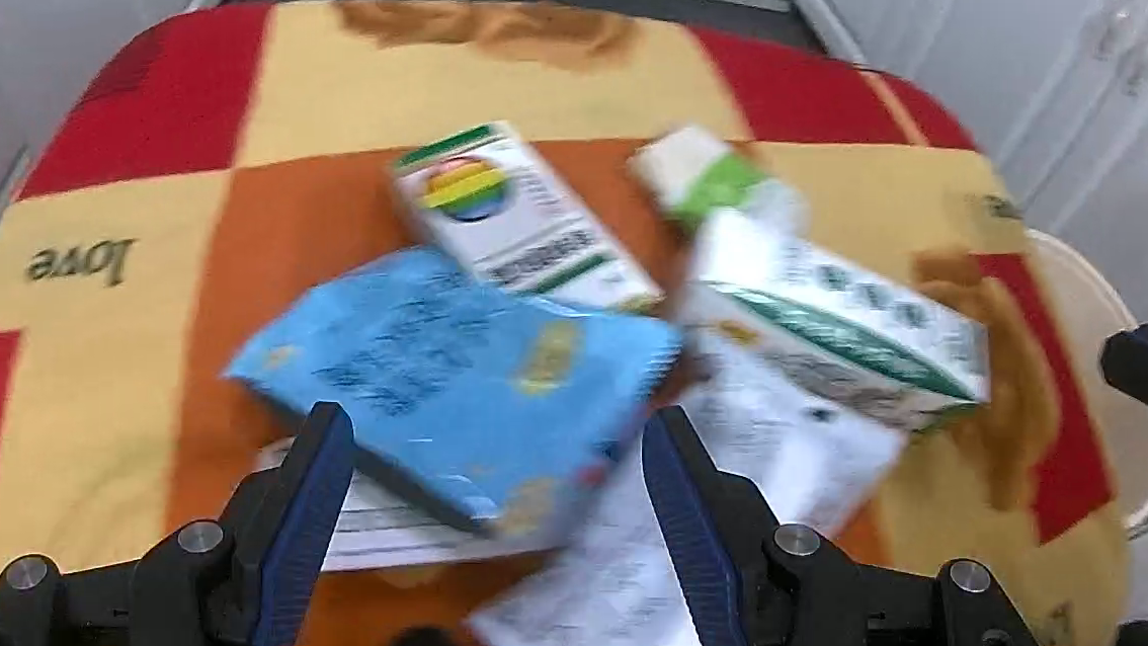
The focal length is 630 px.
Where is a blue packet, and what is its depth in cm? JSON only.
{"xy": [456, 379], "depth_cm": 16.8}
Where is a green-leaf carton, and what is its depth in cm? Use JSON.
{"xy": [840, 328], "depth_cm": 17.9}
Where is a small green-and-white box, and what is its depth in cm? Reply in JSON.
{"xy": [693, 176], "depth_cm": 25.4}
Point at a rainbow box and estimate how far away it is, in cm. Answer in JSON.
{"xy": [516, 227], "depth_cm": 22.1}
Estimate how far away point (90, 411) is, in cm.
19.3
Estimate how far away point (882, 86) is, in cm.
35.4
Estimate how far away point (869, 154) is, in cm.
30.7
